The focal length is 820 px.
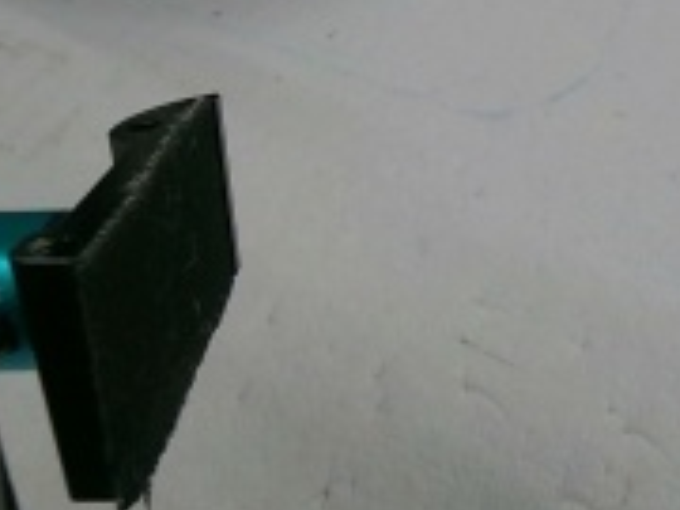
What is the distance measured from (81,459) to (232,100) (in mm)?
161

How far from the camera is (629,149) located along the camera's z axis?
20.6cm

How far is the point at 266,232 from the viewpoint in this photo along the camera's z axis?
0.200 metres

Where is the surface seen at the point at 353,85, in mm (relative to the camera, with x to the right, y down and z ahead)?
(4, -48, 230)

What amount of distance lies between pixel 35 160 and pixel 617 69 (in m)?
0.160

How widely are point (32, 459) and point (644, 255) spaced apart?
13.7 cm

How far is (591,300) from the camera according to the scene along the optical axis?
0.180 meters

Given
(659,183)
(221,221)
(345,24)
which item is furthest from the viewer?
(345,24)

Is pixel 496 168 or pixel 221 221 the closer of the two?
pixel 221 221

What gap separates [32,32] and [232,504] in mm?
165

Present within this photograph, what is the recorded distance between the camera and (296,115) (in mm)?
224

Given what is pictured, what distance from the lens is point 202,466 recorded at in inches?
6.57

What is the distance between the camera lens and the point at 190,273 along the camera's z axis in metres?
0.100

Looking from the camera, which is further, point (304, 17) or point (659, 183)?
point (304, 17)

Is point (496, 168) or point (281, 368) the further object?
point (496, 168)

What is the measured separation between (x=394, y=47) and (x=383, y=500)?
134mm

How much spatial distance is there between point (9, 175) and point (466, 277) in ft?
0.394

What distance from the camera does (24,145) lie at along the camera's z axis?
0.742 ft

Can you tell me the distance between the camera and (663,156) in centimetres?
20.4

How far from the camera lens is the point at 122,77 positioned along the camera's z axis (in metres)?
0.239

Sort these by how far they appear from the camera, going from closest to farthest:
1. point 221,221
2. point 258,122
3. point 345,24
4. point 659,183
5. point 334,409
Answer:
point 221,221 < point 334,409 < point 659,183 < point 258,122 < point 345,24

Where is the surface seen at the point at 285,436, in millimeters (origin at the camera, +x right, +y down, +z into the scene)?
(-10, 36, 169)

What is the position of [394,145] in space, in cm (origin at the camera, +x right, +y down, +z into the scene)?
(1.5, -2.9, 21.5)
